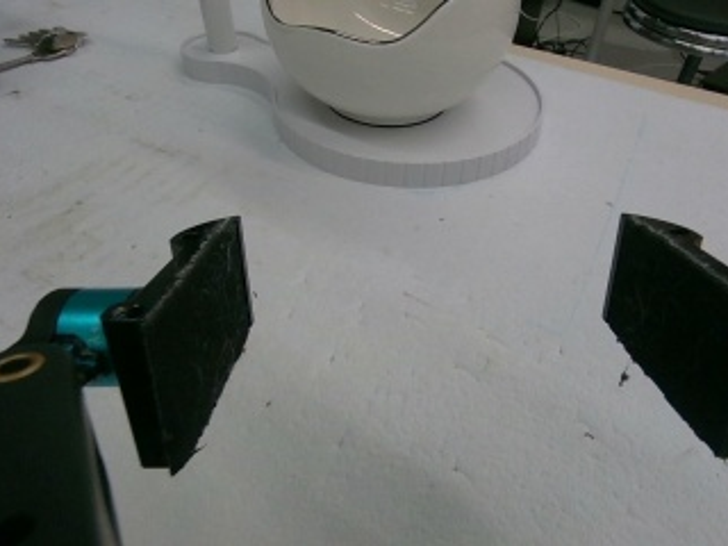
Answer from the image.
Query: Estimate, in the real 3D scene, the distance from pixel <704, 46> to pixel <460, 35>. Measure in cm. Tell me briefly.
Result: Around 84.2 centimeters, point to point.
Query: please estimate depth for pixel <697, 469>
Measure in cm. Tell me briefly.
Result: 15.3 centimeters, roughly.
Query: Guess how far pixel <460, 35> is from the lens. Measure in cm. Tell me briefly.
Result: About 21.9 centimeters from the camera.
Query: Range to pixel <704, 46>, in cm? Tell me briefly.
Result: The depth is 80.6 centimeters.
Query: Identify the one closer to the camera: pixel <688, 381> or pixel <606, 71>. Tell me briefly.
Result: It's pixel <688, 381>.
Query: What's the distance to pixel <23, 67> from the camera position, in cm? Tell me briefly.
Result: Roughly 36.2 centimeters from the viewpoint.
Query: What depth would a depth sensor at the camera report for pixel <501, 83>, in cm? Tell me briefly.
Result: 31.8 centimeters from the camera.
